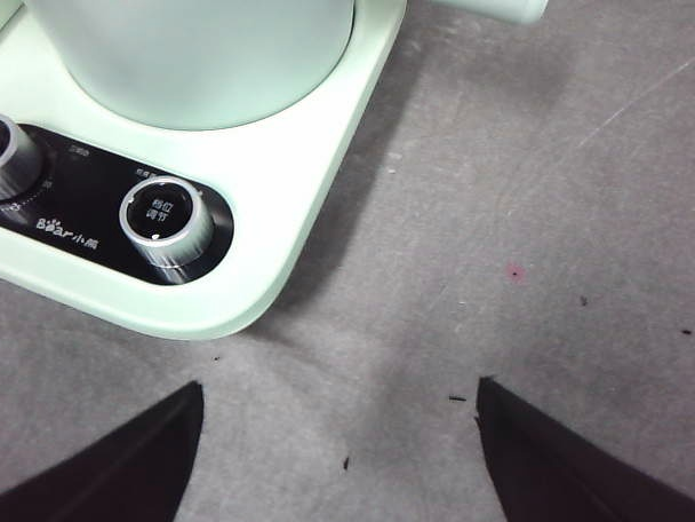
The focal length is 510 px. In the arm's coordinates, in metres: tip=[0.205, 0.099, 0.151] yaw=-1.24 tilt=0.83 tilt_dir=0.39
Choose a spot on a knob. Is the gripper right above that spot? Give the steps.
Knob: pixel (2, 160)
Going straight down, the gripper lands at: (355, 463)
Offset right in the image ≈ -0.144 m
Offset up in the image ≈ 0.109 m
Image right, in the arm's axes = (cos(yaw), sin(yaw)) = (cos(-1.24), sin(-1.24)) = (0.325, -0.946)
Image up, in the arm's axes = (-sin(yaw), cos(yaw)) = (0.946, 0.325)
Move = offset right × image right + offset up × image up = -0.144 × (0.325, -0.946) + 0.109 × (0.946, 0.325) = (0.056, 0.172) m
Goal = tip + move = (0.205, 0.099) + (0.056, 0.172) = (0.261, 0.271) m
Length of the move = √(0.056² + 0.172²) = 0.181 m
Lined up (within 0.02 m)? 0.181 ≥ 0.02, so no
